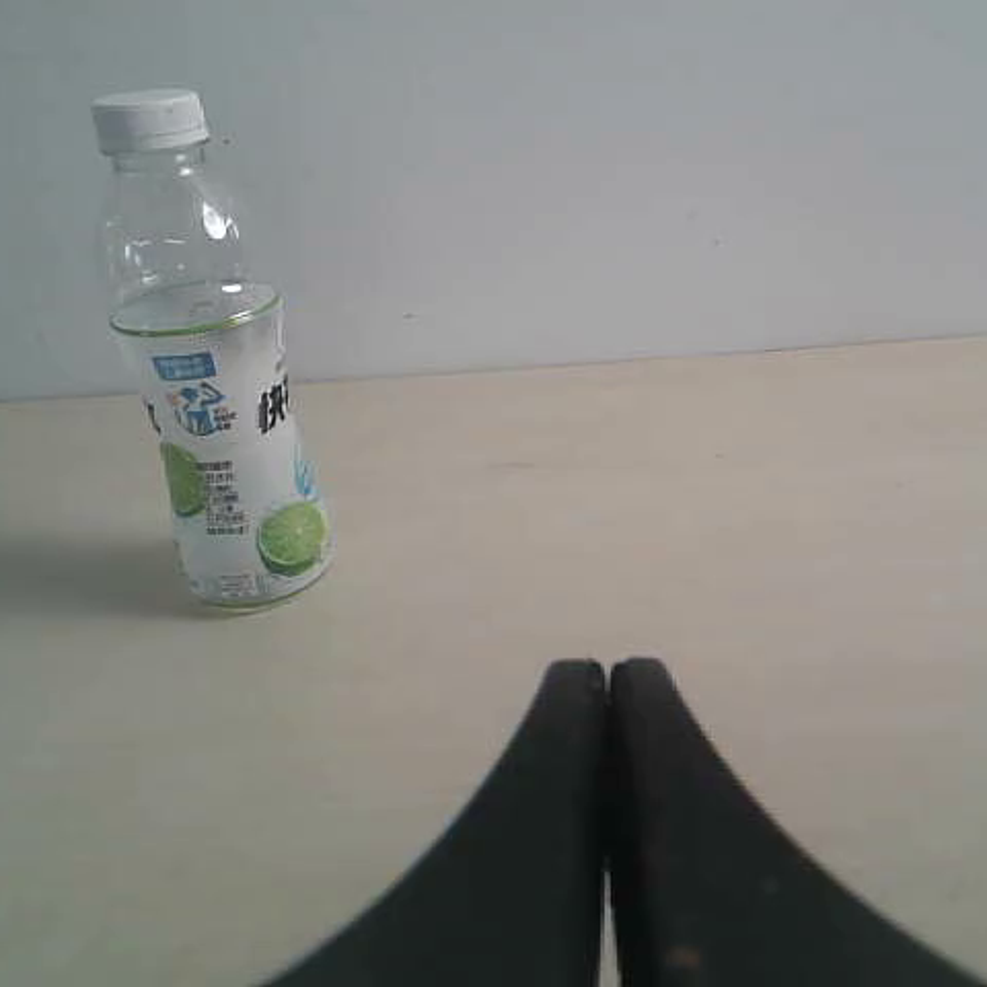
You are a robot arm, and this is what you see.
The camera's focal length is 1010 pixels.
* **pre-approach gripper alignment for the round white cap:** Left 16.2 centimetres, up 5.8 centimetres
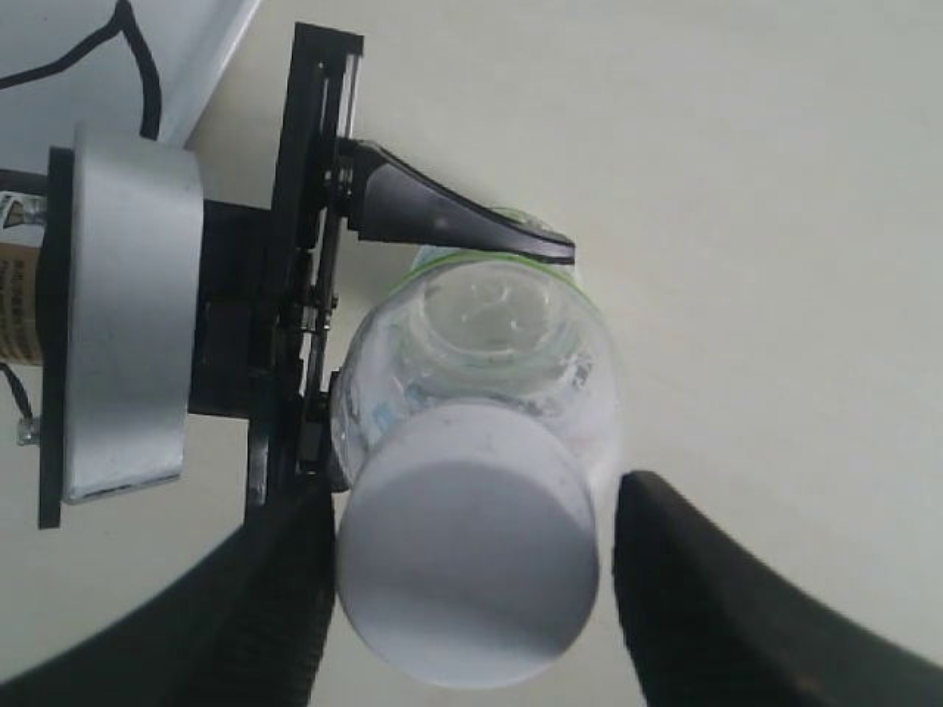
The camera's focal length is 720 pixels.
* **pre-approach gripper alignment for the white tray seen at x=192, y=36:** Left 12.7 centimetres, up 8.0 centimetres
